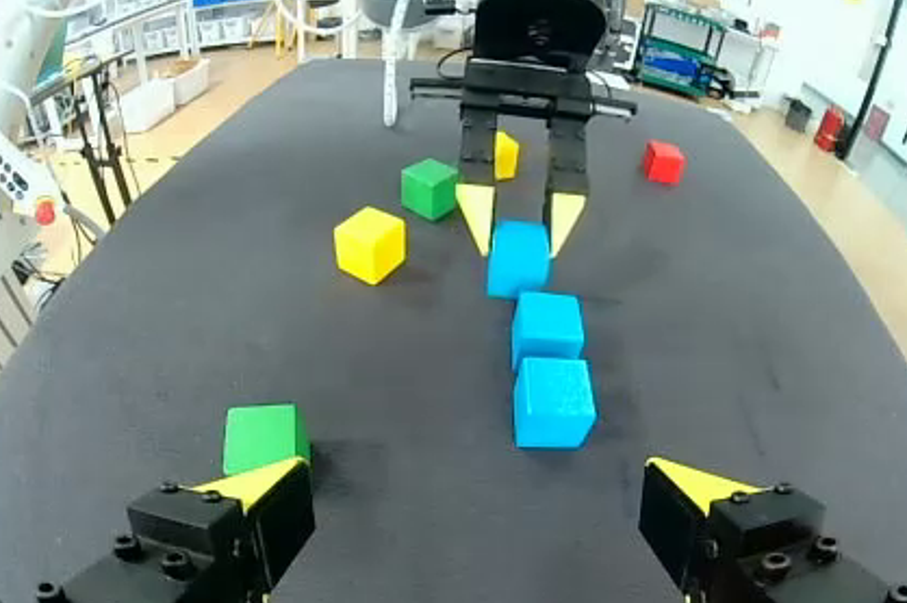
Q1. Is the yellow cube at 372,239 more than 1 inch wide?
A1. yes

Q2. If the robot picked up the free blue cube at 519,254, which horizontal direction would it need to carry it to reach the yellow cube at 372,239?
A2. left

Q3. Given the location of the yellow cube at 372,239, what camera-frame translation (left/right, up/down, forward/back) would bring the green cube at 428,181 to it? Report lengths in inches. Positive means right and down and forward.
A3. (-1, +2, -2)

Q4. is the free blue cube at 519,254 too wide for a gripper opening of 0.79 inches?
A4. yes

